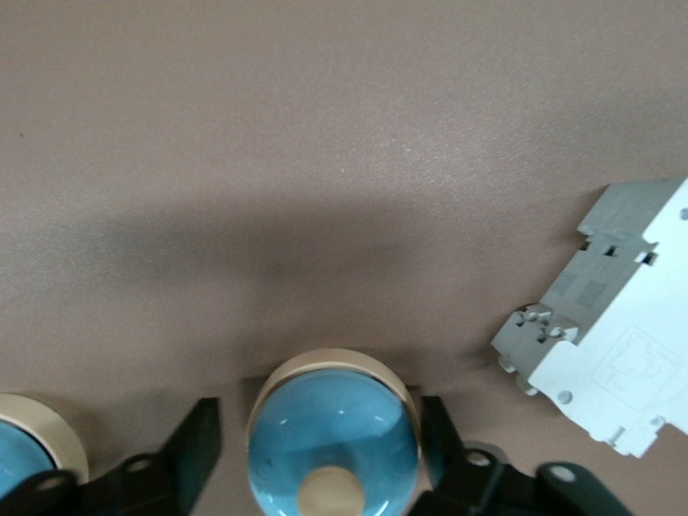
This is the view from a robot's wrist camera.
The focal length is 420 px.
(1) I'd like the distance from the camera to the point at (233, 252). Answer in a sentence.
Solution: It's about 151mm away.
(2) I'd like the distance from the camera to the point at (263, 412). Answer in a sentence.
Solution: It's about 137mm away.
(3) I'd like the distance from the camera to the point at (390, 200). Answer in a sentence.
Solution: It's about 148mm away.
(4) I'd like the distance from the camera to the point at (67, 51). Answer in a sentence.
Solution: It's about 142mm away.
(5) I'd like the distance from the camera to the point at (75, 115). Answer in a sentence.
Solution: It's about 145mm away.
